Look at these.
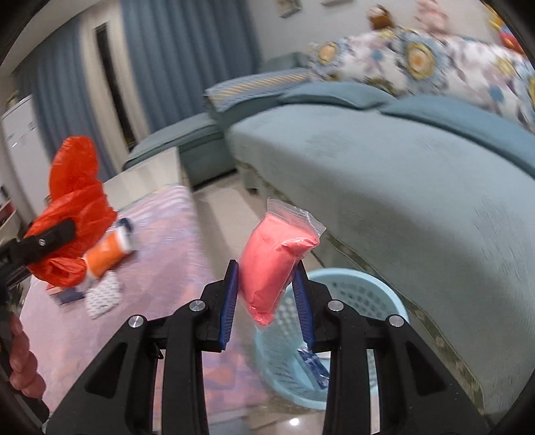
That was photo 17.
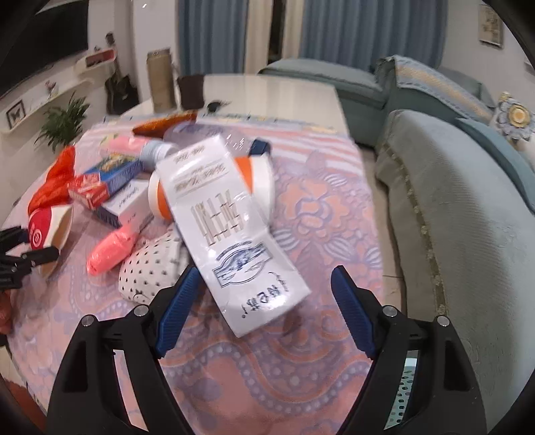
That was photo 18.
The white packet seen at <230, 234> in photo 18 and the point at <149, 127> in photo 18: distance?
248 mm
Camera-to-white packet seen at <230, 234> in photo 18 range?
128 mm
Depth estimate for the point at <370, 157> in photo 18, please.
1081 mm
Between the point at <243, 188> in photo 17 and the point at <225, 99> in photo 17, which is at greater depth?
the point at <243, 188> in photo 17
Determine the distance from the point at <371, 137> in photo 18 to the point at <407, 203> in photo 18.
642 mm
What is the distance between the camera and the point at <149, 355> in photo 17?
55 mm
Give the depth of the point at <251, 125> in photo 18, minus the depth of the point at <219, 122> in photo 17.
-752 mm
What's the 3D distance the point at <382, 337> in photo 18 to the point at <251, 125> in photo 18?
388 mm
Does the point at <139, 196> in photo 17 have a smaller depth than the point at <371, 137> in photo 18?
yes
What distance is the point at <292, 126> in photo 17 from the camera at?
664 mm
